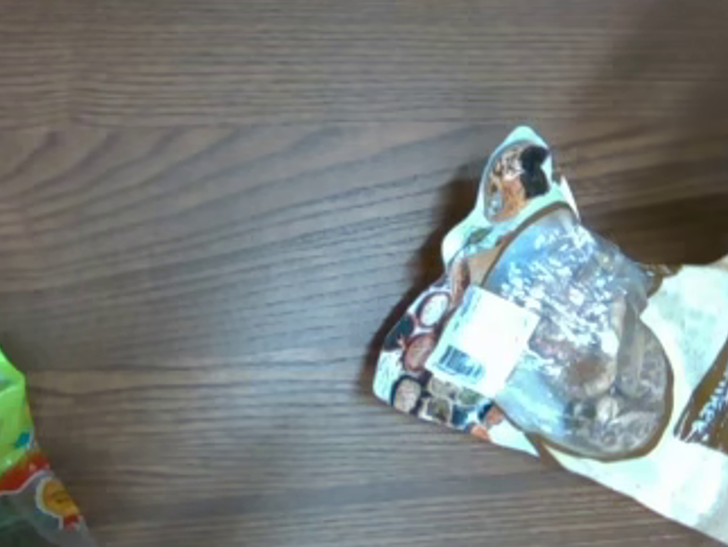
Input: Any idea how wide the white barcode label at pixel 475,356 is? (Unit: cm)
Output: 4.0 centimetres, roughly.
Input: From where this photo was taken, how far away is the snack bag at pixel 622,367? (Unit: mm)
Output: The depth is 373 millimetres.
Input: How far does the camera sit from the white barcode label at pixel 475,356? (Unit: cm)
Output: It's roughly 36.6 centimetres from the lens.
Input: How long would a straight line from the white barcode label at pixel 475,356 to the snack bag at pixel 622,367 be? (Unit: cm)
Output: It comes to 7.7 centimetres.
